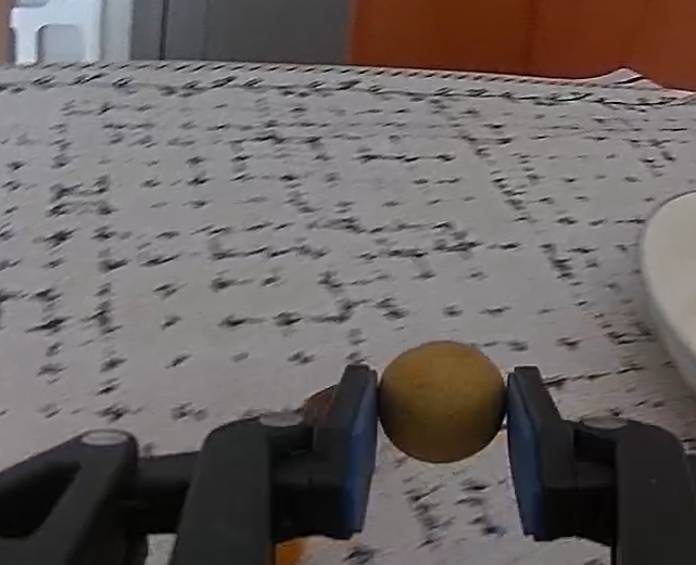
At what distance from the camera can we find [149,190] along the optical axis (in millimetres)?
360

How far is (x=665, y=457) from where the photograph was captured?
0.301 ft

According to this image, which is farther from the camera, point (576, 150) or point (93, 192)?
point (576, 150)

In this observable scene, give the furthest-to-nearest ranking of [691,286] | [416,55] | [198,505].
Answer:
[416,55]
[691,286]
[198,505]

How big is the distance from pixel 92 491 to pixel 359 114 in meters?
0.39

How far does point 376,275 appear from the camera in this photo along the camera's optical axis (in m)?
0.33

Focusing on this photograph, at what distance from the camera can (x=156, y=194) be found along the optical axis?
1.167ft

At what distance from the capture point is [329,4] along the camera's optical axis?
1686 millimetres

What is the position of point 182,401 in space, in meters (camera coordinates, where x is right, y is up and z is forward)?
(-0.054, -0.039, 0.260)

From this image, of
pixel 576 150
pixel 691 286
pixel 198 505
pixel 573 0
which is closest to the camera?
pixel 198 505

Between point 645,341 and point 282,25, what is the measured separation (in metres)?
1.50

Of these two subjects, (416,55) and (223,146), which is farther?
(416,55)

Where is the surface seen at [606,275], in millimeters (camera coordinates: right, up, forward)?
(118, 2, 359)

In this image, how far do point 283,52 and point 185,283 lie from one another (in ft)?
4.93

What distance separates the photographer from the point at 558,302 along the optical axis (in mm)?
338

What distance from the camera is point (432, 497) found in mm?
249

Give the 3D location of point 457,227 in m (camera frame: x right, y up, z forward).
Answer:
(0.050, 0.025, 0.370)

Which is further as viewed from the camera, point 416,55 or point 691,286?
point 416,55

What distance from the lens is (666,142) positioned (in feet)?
1.58

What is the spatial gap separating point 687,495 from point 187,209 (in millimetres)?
294

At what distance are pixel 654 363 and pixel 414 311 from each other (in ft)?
0.33

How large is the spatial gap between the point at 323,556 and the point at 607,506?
0.14 meters

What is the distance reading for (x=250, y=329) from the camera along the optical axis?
293 mm
